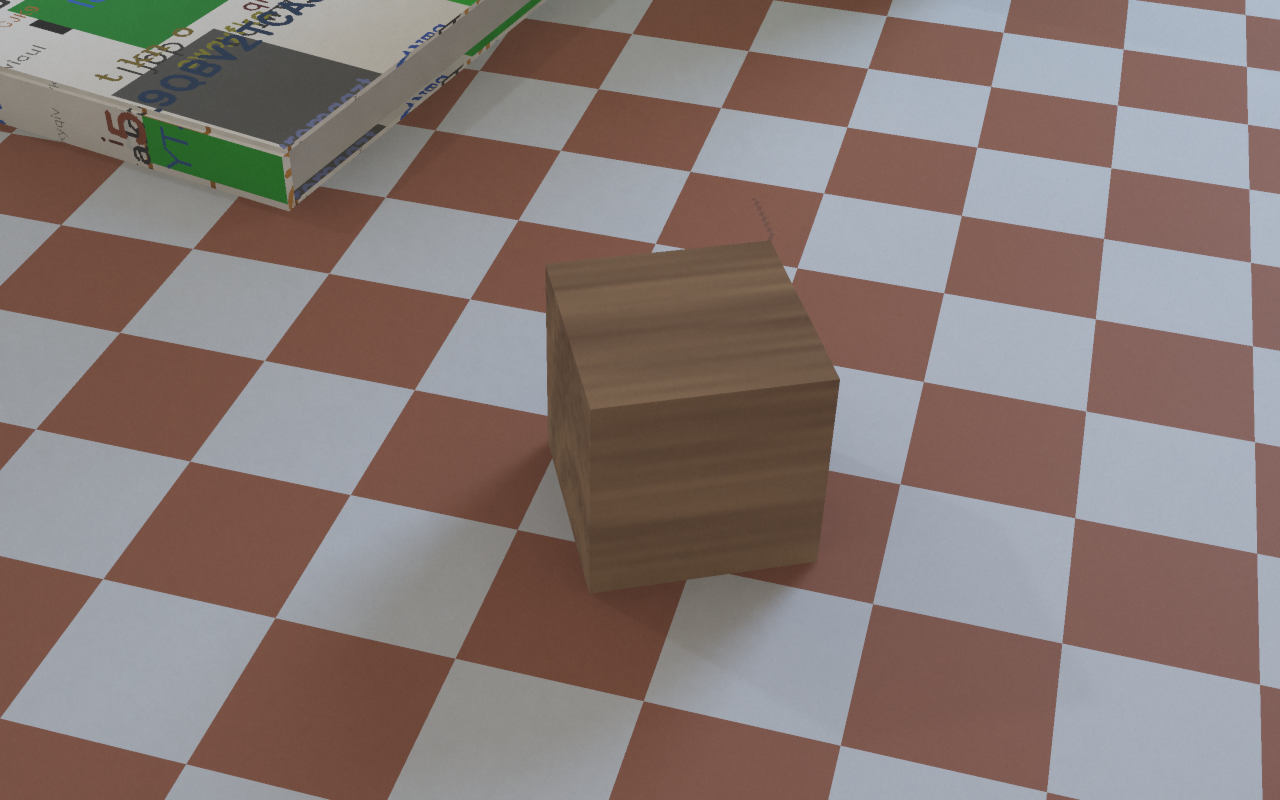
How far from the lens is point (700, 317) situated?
214 mm

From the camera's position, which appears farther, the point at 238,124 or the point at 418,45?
the point at 418,45

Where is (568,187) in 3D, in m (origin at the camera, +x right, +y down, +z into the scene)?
(-0.013, -0.038, 0.297)

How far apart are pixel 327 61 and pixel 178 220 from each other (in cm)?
4.3

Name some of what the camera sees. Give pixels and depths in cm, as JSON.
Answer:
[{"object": "block", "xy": [687, 414], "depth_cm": 20.3}]

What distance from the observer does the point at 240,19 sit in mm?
318

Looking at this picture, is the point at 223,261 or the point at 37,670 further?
the point at 223,261

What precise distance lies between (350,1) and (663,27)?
0.065 m

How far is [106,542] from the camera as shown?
224mm

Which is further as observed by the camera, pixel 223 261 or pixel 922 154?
pixel 922 154

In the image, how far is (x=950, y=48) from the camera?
0.342 m

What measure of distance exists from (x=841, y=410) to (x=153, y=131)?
0.132 meters

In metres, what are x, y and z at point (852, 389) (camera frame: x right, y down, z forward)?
(0.032, -0.002, 0.254)

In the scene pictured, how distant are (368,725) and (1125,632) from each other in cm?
9.7

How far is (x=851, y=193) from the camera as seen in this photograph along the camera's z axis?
0.976 feet

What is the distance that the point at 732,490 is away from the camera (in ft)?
0.699

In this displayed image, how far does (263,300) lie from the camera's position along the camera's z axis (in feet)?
0.880

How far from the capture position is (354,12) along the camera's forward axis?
0.322 meters
